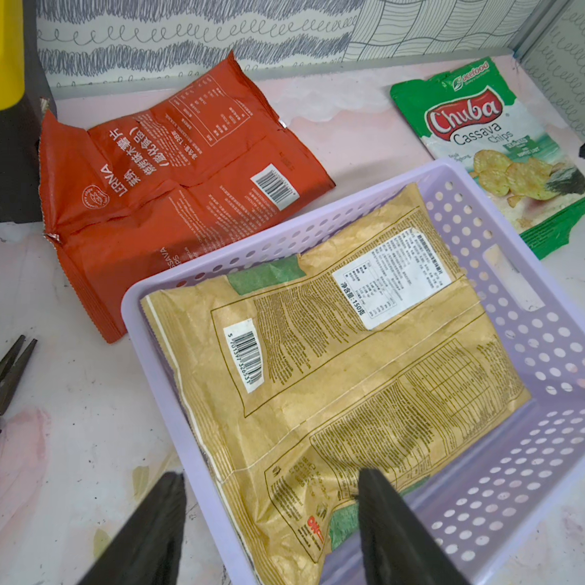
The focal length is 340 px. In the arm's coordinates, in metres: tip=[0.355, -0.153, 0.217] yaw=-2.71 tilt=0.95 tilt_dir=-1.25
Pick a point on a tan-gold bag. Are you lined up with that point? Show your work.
Tan-gold bag: at (336, 356)
Going straight down, the gripper lands at: (237, 485)
Gap right in the picture ≈ 0.077 m
Gap up in the picture ≈ 0.087 m
Picture right, in the arm's axes = (cos(yaw), sin(yaw)) = (cos(-2.71), sin(-2.71)) = (-0.908, -0.418)
Picture up, in the arm's axes = (-sin(yaw), cos(yaw)) = (0.418, -0.908)
Move = gap right × picture right + gap up × picture up = 0.077 × (-0.908, -0.418) + 0.087 × (0.418, -0.908) = (-0.034, -0.111) m
New position = tip + move = (0.355, -0.153) + (-0.034, -0.111) = (0.321, -0.264) m
Length of the move = √((-0.034)² + (-0.111)²) = 0.116 m
Lined up (within 0.02 m)? 0.116 ≥ 0.02, so no
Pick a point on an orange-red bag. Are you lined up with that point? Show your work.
Orange-red bag: at (161, 184)
Going straight down, the gripper lands at: (237, 485)
Gap right in the picture ≈ -0.083 m
Gap up in the picture ≈ 0.241 m
Picture right, in the arm's axes = (cos(yaw), sin(yaw)) = (cos(-2.71), sin(-2.71)) = (-0.908, -0.418)
Picture up, in the arm's axes = (-sin(yaw), cos(yaw)) = (0.418, -0.908)
Move = gap right × picture right + gap up × picture up = -0.083 × (-0.908, -0.418) + 0.241 × (0.418, -0.908) = (0.176, -0.184) m
New position = tip + move = (0.355, -0.153) + (0.176, -0.184) = (0.531, -0.337) m
Length of the move = √(0.176² + (-0.184)²) = 0.255 m
Lined up (within 0.02 m)? 0.255 ≥ 0.02, so no
